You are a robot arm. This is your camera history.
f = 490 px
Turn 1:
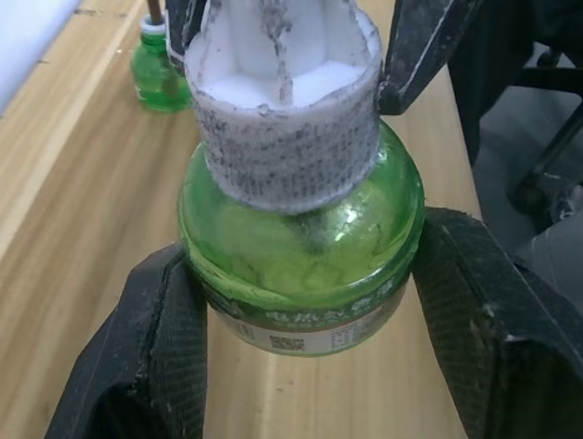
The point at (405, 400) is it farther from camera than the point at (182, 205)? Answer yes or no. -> yes
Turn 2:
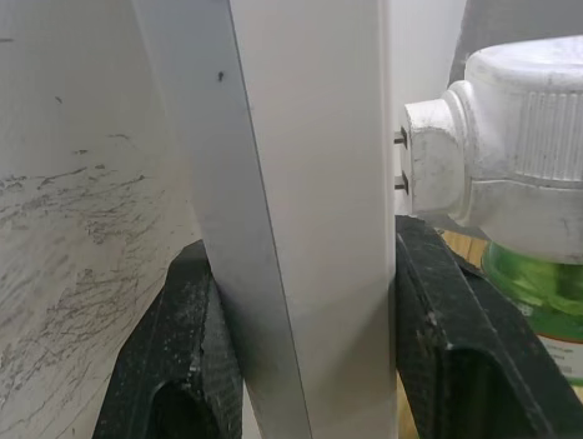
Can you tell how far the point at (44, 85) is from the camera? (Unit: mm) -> 90 mm
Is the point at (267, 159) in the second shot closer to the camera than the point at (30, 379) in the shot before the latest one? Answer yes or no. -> yes
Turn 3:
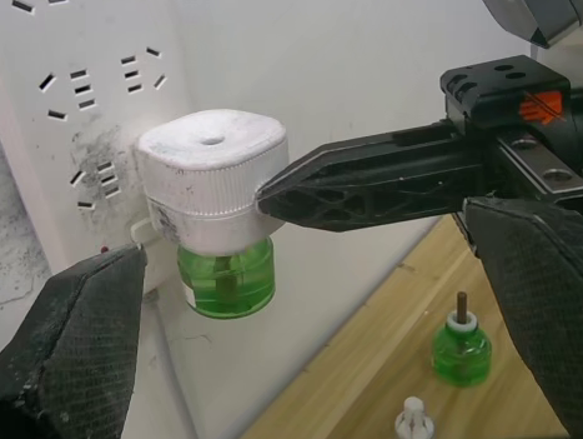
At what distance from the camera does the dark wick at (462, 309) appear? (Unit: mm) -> 409 mm
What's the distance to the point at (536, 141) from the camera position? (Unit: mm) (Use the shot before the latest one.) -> 91 mm
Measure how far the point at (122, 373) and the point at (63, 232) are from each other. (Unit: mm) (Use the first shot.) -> 204 mm
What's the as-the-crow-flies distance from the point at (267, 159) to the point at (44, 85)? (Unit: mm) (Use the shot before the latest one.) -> 54 mm
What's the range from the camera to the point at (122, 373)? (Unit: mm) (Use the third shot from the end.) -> 62 mm
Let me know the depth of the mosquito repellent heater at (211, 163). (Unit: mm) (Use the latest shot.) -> 168 mm
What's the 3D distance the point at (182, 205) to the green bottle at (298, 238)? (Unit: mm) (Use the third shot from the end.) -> 23 mm
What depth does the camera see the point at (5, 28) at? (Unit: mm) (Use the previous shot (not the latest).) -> 80 mm
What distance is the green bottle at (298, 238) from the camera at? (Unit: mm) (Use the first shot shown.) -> 72 mm
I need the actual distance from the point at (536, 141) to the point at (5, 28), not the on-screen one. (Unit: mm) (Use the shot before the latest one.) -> 96 mm
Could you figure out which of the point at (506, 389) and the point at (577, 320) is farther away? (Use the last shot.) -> the point at (506, 389)
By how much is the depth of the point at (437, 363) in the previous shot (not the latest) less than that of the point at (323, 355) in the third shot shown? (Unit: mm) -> 346 mm
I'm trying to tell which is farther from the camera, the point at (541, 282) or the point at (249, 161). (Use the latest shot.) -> the point at (249, 161)
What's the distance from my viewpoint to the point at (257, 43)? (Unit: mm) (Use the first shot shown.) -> 59 mm
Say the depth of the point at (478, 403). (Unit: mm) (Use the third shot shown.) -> 366 mm
